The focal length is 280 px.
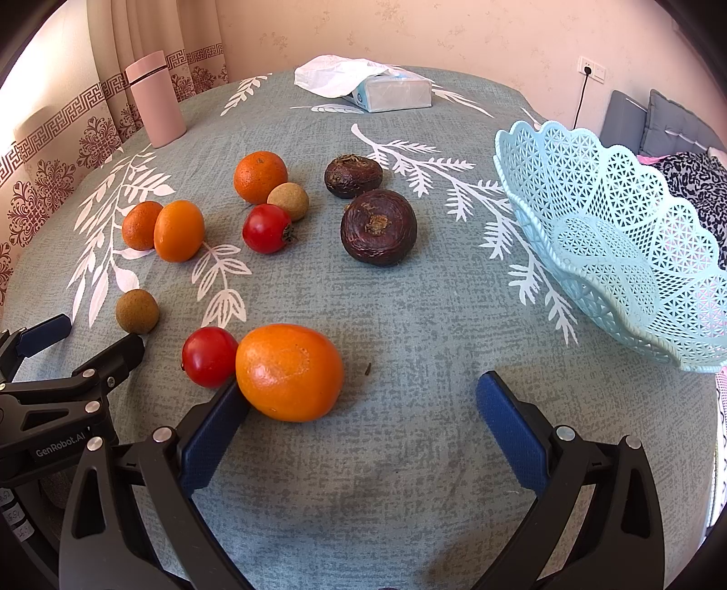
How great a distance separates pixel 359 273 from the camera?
14.4 centimetres

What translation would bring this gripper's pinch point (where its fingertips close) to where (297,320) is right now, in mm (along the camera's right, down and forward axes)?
(-31, -26, 0)

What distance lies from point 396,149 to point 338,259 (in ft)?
0.445

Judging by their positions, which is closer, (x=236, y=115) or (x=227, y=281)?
(x=227, y=281)

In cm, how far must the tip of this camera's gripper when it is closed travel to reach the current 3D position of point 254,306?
6.4

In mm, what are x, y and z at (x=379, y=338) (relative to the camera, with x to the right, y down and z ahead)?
(9, 18, 123)

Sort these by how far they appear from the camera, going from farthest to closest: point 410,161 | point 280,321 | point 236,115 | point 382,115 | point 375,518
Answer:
point 236,115
point 382,115
point 410,161
point 280,321
point 375,518

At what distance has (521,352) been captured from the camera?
0.113m

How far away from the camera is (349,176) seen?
16.8cm

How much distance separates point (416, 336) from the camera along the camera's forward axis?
122 millimetres

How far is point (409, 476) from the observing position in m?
0.086

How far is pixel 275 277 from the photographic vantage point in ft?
0.476

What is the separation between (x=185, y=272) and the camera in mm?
150

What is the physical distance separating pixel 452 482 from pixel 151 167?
16.22 inches

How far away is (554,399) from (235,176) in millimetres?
228

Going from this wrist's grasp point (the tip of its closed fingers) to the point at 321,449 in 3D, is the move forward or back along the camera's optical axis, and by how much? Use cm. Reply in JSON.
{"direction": "back", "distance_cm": 3.5}

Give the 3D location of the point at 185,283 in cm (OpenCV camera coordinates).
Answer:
(-10.5, -0.9, 14.4)

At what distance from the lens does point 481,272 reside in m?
0.141

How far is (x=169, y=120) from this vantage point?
0.285 meters

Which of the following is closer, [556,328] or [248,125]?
[556,328]

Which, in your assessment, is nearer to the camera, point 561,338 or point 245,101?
point 561,338

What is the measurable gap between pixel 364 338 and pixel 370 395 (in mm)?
27

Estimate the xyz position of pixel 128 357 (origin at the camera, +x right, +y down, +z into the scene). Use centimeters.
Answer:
(-11.9, 3.1, 10.5)

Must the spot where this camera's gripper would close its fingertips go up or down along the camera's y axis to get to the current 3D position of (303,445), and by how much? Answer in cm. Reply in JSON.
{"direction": "down", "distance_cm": 2.0}

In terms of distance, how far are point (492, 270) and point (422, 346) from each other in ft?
0.205

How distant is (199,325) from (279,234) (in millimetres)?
65

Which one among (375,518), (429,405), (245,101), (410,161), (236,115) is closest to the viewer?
(375,518)
